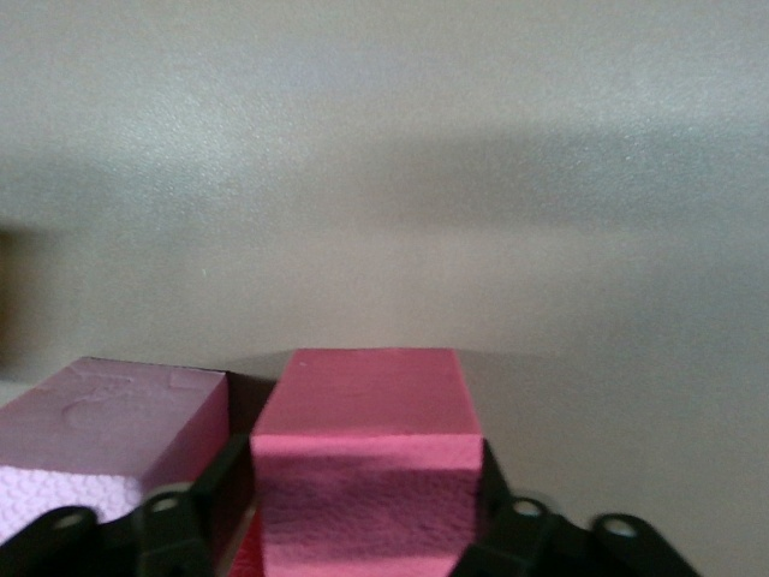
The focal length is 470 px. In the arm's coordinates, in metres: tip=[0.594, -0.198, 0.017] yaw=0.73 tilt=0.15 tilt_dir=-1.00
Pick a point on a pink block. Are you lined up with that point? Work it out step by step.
Pink block: at (361, 470)
Where the gripper would land: (359, 469)
Error right in the picture ≈ 0.004 m
Error up in the picture ≈ 0.026 m
Picture right, in the arm's axes = (cos(yaw), sin(yaw)) = (cos(0.73), sin(0.73)) = (0.745, 0.667)
Picture up, in the arm's axes = (-sin(yaw), cos(yaw)) = (-0.667, 0.745)
Move = error right × picture right + error up × picture up = 0.004 × (0.745, 0.667) + 0.026 × (-0.667, 0.745) = (-0.014, 0.022) m
New position = tip + move = (0.594, -0.198) + (-0.014, 0.022) = (0.580, -0.176) m
Length of the move = √((-0.014)² + 0.022²) = 0.026 m
Lined up (within 0.02 m)? 0.026 ≥ 0.02, so no
